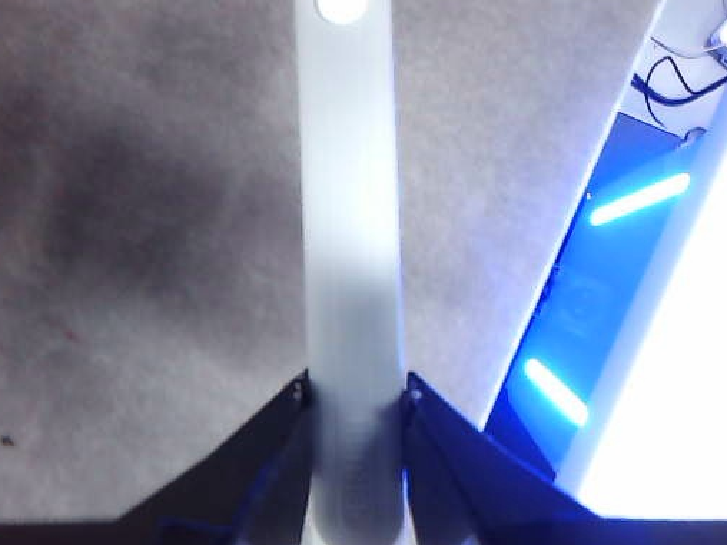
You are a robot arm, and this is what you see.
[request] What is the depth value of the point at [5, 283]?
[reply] 22.4cm.
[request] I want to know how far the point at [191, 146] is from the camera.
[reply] 22.4cm.
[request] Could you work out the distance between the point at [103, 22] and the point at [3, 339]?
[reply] 11.5cm.
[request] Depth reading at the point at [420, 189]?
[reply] 22.7cm.
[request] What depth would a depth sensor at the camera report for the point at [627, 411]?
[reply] 23.8cm.
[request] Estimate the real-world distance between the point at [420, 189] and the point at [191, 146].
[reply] 8.1cm.
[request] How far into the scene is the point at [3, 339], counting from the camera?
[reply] 22.4cm.
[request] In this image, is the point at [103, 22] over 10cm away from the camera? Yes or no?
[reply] Yes.
